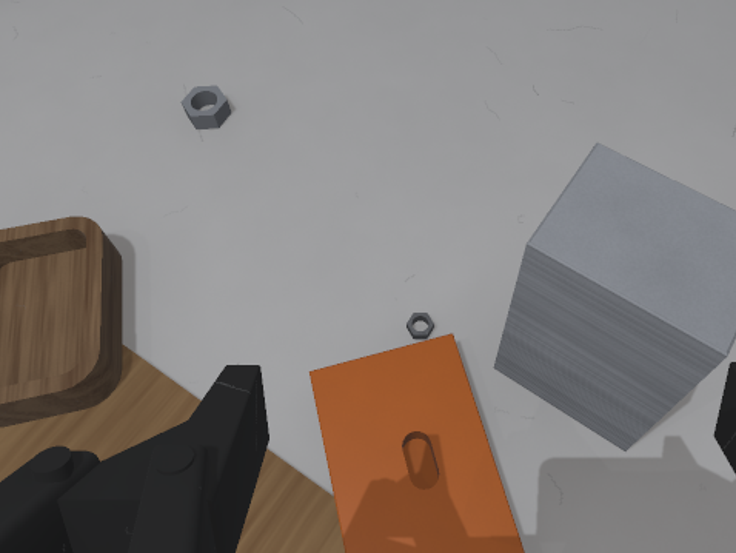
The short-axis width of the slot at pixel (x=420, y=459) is 10 millimetres.
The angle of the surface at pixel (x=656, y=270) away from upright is 90°.
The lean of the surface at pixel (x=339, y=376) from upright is 90°.
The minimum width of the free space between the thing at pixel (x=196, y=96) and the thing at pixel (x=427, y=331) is 140 millimetres.
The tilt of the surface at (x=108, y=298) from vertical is 1°.
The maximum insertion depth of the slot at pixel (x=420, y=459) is 10 millimetres.
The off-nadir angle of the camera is 28°.
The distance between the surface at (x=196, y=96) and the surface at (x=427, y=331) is 167 millimetres.
